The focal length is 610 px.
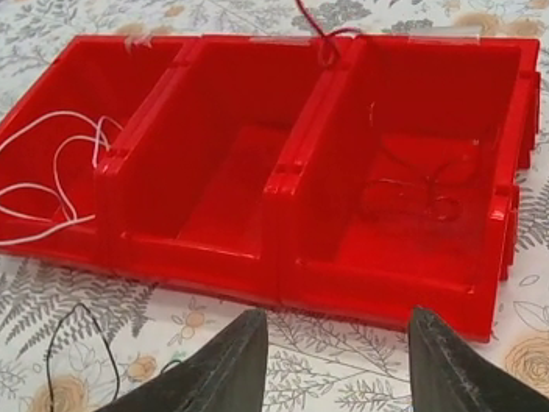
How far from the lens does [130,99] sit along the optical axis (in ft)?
1.743

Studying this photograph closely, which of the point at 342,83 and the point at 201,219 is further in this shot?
the point at 201,219

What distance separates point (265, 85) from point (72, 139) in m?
0.152

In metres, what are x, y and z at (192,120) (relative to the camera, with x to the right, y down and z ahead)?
(-0.057, -0.060, 0.448)

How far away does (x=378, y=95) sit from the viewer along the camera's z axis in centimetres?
42.1

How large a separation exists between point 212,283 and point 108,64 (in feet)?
0.767

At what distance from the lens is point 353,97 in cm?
39.3

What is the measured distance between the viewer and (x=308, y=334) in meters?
0.365

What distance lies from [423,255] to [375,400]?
9.7cm

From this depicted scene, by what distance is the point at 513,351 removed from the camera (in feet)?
1.041

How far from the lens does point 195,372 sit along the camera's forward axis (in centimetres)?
10.1

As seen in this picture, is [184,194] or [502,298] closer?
[502,298]

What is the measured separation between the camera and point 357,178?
41.3 centimetres

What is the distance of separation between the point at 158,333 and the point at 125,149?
0.119 metres

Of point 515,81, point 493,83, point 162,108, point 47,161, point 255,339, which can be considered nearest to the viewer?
point 255,339

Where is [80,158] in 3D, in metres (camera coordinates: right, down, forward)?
(-0.154, -0.037, 0.511)

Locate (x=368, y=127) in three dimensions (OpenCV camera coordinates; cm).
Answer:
(6.5, -5.4, 42.2)

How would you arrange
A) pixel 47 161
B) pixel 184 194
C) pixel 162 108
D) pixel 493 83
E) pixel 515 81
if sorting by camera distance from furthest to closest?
pixel 47 161, pixel 184 194, pixel 162 108, pixel 493 83, pixel 515 81

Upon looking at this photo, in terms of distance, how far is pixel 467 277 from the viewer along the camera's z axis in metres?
0.352

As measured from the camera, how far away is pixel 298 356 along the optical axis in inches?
14.06

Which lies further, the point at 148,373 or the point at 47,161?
the point at 47,161

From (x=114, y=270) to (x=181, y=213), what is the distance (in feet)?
0.219

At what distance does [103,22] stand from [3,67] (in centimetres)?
11.6
